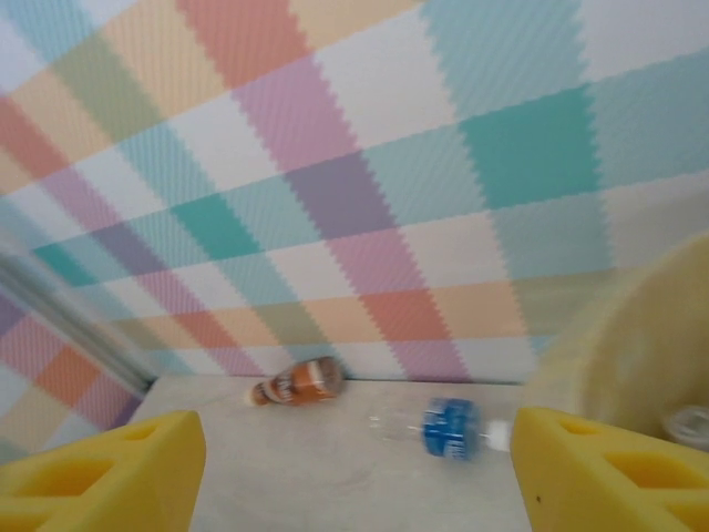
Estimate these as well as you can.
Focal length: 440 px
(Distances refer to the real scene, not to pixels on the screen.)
[INFO] direct distance the spot at (592, 479)–the spot at (547, 294): 39.7 cm.
[INFO] the spot at (686, 257) camera distance: 21.9 cm.
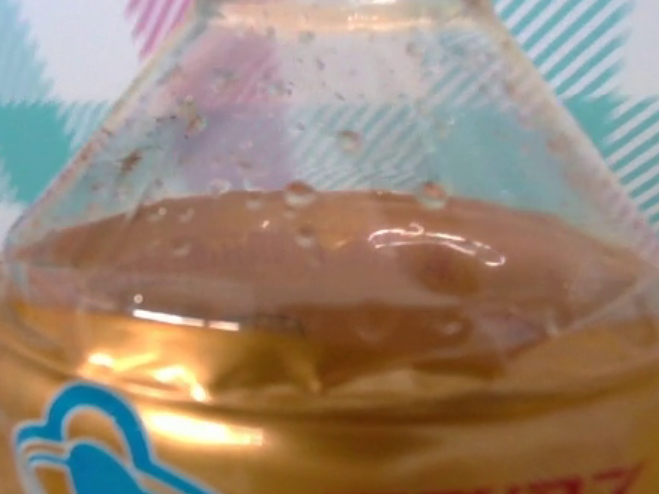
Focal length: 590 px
[INFO] direct distance the spot at (29, 177)–the spot at (86, 21): 15.8 cm.
[INFO] the spot at (617, 47) camera distance: 27.2 cm.
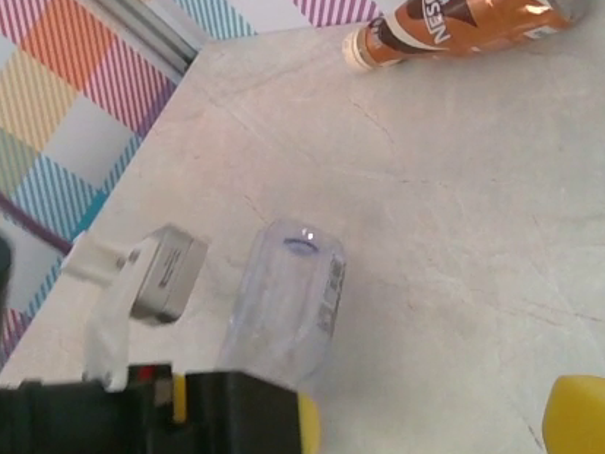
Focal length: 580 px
[INFO] direct distance the spot at (572, 335)–the spot at (40, 327): 51.0 cm.
[INFO] the spot at (40, 327) camera distance: 58.7 cm.
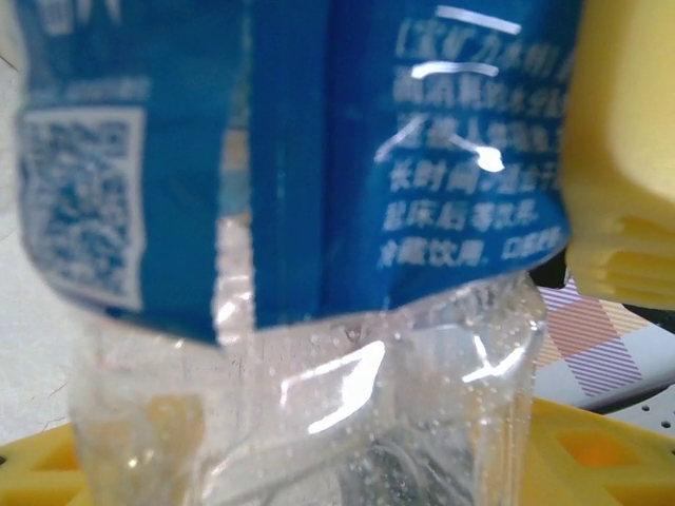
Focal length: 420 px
[INFO] direct distance the spot at (633, 352)–the spot at (531, 458): 72.4 cm.
[INFO] the spot at (39, 396) camera distance: 25.1 cm.
